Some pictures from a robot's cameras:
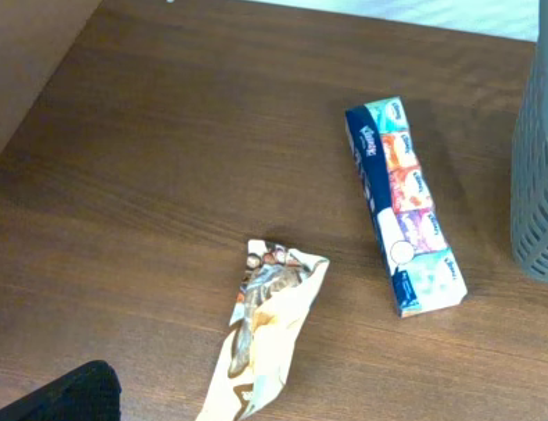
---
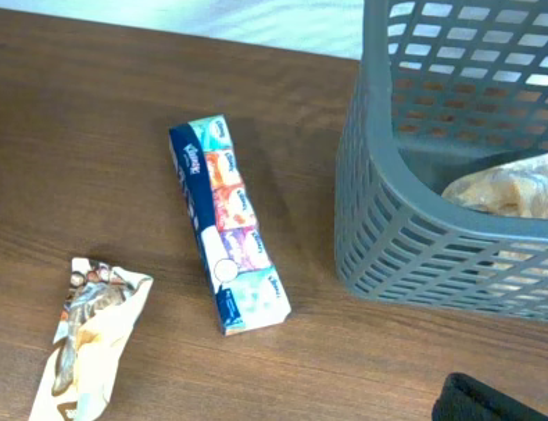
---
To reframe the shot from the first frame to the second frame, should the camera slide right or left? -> right
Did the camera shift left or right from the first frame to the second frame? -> right
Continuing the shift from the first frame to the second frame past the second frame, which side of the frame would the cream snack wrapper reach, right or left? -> left
